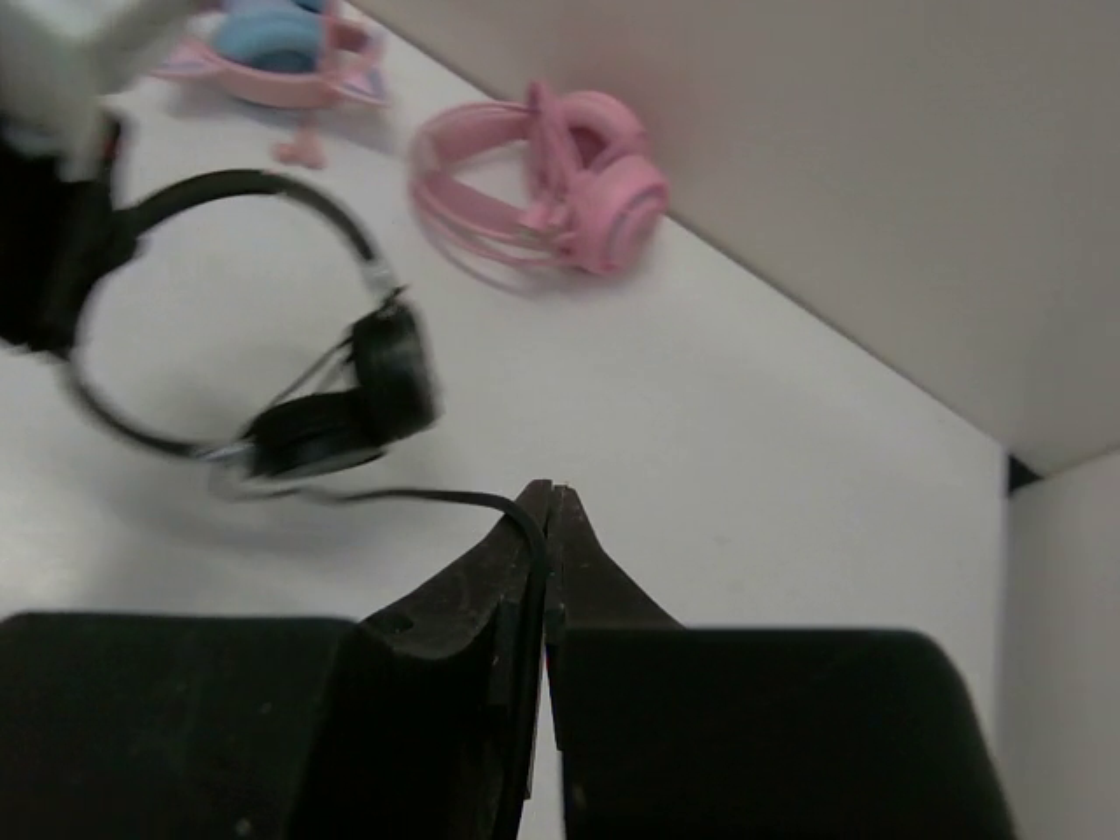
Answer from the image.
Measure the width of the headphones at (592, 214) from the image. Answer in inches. ~8.3 in
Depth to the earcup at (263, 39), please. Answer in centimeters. ~51.3 cm
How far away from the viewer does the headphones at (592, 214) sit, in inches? ~21.6 in
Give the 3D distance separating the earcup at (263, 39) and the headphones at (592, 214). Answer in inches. ~11.0 in
